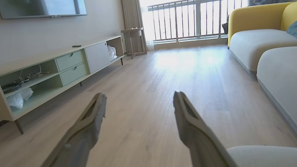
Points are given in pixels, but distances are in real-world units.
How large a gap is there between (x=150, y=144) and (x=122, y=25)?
9.493 ft

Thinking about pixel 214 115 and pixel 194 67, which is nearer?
pixel 214 115

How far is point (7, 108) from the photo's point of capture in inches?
43.99

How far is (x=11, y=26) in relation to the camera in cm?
142.1

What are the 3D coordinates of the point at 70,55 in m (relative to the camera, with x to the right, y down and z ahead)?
(-0.801, -0.280, 1.678)

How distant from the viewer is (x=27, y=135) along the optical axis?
1.261m

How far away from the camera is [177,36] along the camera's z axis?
3566 millimetres

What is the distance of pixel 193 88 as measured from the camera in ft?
5.408

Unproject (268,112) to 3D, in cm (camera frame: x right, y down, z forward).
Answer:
(79.7, 19.0, 117.4)

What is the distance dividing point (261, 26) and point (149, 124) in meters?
2.056

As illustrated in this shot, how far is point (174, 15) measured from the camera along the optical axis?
11.176ft

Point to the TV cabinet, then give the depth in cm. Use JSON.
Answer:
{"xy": [57, 70], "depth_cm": 153.4}

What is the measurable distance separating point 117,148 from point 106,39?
65.51 inches

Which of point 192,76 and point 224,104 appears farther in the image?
point 192,76

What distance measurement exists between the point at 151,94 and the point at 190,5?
245.1 centimetres

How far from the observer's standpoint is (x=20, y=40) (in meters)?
1.509

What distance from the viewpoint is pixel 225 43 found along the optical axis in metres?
3.223
